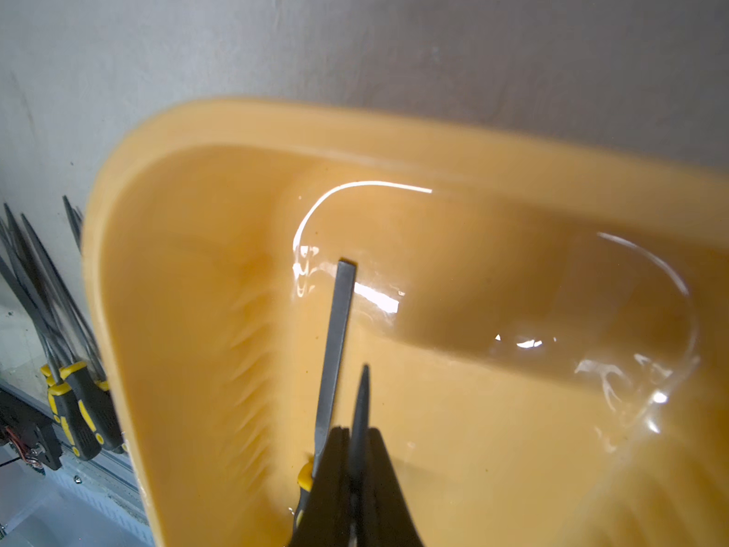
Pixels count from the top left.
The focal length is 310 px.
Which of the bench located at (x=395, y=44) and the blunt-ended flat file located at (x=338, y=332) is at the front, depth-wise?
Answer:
bench
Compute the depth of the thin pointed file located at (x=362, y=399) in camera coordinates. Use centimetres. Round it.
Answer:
10
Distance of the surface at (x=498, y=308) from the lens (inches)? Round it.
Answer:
4
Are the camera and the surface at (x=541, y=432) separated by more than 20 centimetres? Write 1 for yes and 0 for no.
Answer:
0
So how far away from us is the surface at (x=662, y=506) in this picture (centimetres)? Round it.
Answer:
10
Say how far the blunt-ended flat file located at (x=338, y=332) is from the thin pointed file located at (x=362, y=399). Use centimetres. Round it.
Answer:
4
